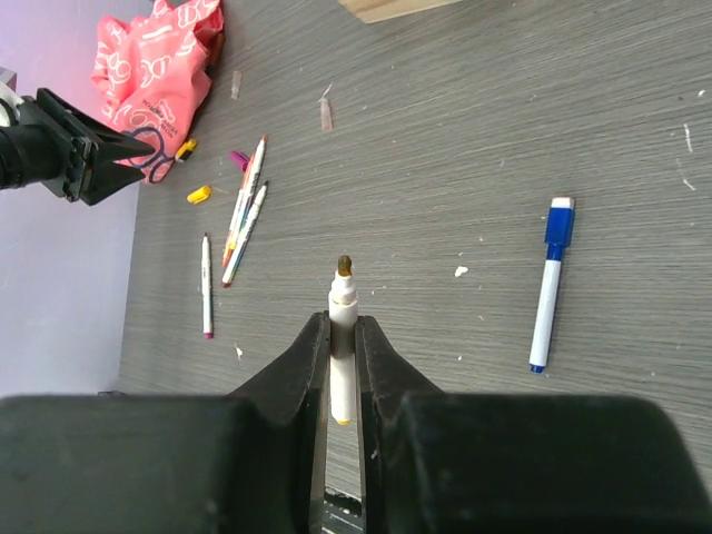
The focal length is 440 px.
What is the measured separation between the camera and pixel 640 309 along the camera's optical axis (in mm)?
246

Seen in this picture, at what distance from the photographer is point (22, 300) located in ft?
2.112

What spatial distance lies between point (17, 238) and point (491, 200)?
2.230 ft

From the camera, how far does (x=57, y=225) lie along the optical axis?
26.72 inches

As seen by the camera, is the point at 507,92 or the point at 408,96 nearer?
the point at 507,92

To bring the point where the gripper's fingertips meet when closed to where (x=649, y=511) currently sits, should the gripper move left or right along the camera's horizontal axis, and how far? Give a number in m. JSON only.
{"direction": "right", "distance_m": 0.022}

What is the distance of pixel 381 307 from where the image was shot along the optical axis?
14.41 inches

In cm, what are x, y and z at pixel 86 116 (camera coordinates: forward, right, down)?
(46.4, -28.3, -16.7)

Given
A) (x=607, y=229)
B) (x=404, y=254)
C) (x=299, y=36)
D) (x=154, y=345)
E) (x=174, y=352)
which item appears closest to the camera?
(x=607, y=229)

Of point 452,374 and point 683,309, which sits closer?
point 683,309

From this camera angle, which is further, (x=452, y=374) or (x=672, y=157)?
(x=452, y=374)

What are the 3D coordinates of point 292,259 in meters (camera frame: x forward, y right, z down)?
(0.446, -0.059, -0.013)

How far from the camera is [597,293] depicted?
0.855ft

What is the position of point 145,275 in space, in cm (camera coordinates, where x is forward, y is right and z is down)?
(66.6, -31.4, 0.5)

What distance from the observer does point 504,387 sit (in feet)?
0.955

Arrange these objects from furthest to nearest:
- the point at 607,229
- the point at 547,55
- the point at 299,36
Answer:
the point at 299,36
the point at 547,55
the point at 607,229

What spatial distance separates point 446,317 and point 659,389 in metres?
0.135

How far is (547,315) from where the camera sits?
10.64 inches

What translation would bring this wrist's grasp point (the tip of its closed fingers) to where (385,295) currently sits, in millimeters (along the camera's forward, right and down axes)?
(215, 32, 1)

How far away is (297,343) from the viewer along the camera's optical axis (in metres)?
0.113

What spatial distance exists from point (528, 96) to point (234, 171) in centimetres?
35.3

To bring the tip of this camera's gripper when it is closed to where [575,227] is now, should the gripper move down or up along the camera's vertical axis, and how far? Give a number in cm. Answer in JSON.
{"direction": "up", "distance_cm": 4.6}

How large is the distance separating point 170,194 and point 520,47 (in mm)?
507

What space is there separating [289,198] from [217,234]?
0.135 m

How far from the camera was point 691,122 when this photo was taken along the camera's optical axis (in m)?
0.239

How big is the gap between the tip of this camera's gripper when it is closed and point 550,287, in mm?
175

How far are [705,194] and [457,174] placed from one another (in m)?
0.152
